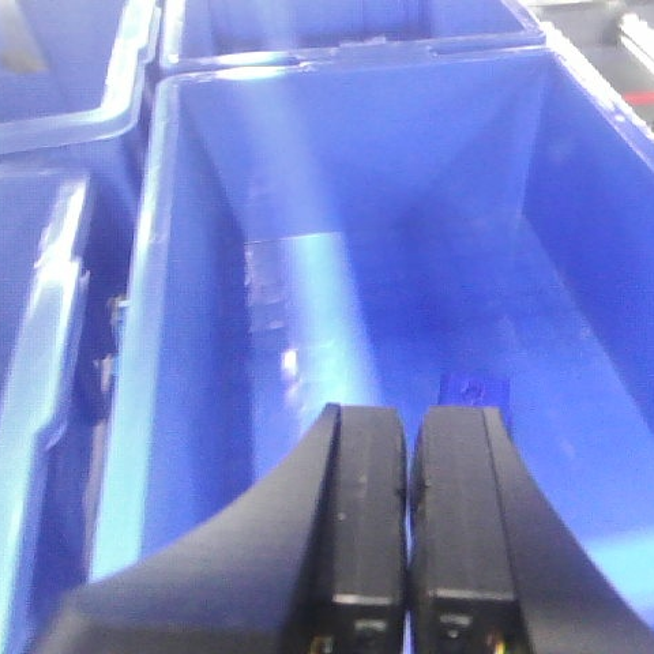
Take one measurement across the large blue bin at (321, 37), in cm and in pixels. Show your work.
True size ≈ 33.8 cm
Opposite edges: (162, 37), (542, 37)
Size in pixels = 542 - 162 = 380 px
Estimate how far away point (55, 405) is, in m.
0.308
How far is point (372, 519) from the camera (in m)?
0.092
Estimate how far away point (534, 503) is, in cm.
9.0
